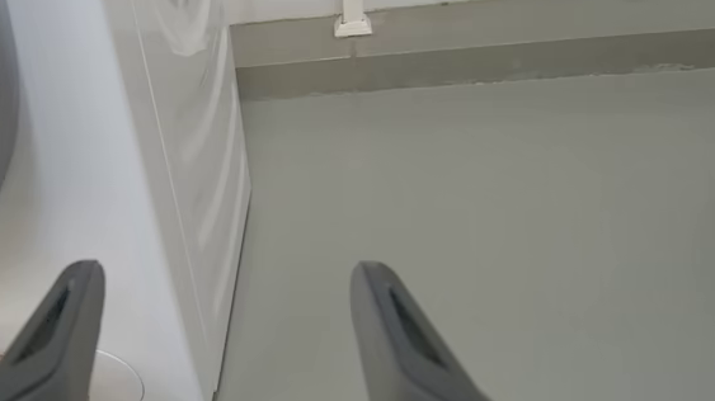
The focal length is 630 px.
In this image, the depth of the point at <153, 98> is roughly 0.456 m.
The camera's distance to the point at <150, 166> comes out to 0.446 m.
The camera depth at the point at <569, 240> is 0.880 m.
